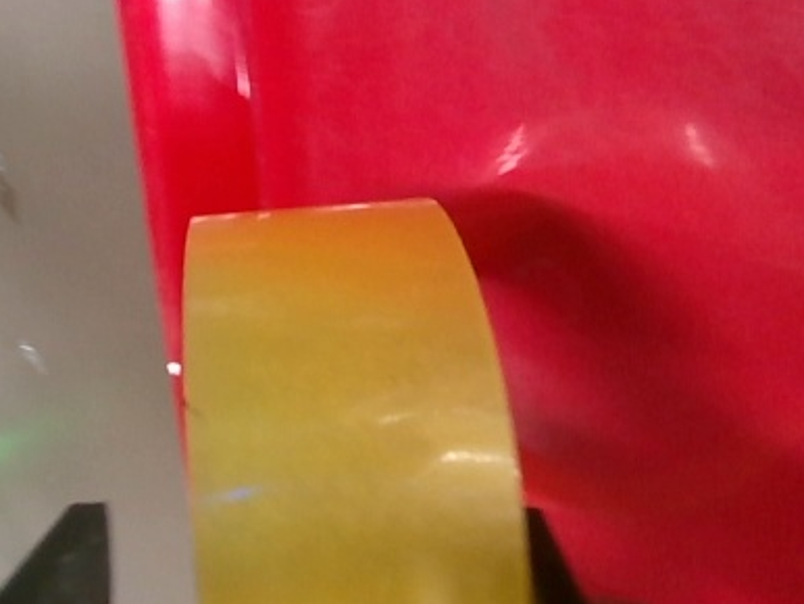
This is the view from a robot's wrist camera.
To center on the red tray @ (669,7), the arm must translate right.
For pointing at the red tray @ (669,7), the required shift in the wrist image is up.
